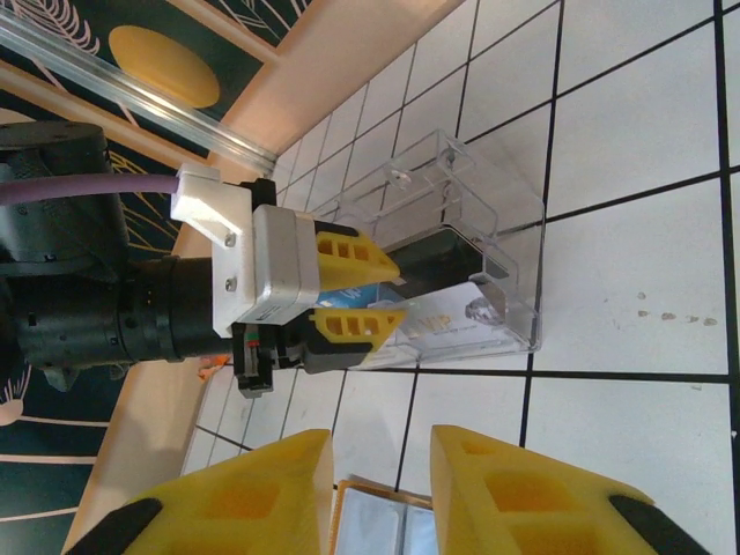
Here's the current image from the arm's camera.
The gripper's remaining advance to be level with the pale card marked VIP near (463, 330) is 181 millimetres.
Distance from the fingertips to the dark card near (445, 249): 187 millimetres.
Lining my fingers up with the pale card marked VIP near (463, 330) takes a sideways move of 57 millimetres to the right.
